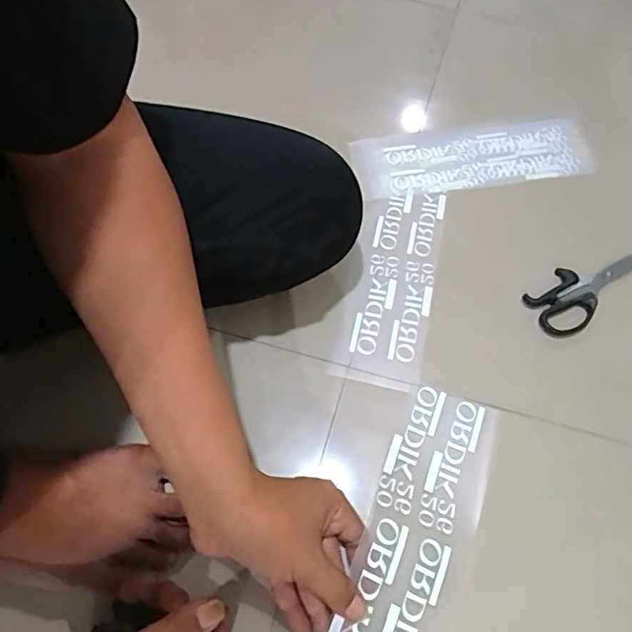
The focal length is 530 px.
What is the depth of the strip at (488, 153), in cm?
67.2
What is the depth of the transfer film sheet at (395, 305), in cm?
57.7
